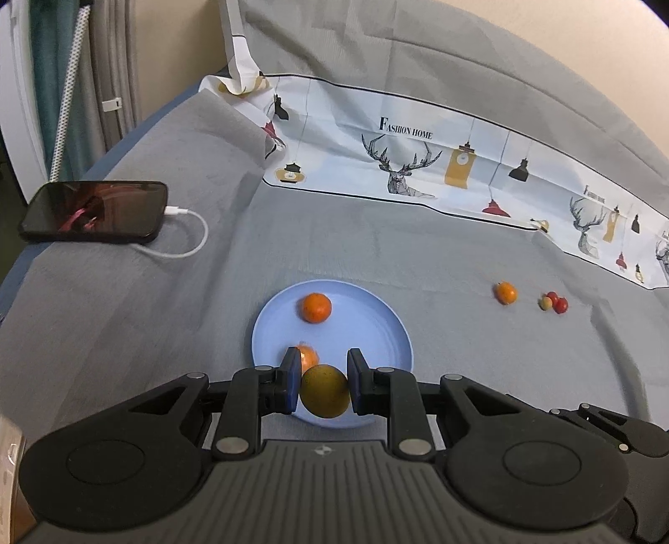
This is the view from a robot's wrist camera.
| the point at (378, 156) observed depth | 65 centimetres |
| distance camera to the point at (580, 345) | 46 centimetres |
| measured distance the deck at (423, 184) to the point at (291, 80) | no deck visible |
| round olive-yellow fruit (x, y) | (325, 396) |
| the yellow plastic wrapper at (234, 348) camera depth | yellow plastic wrapper not visible |
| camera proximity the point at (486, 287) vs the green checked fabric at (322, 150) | can't see any green checked fabric |
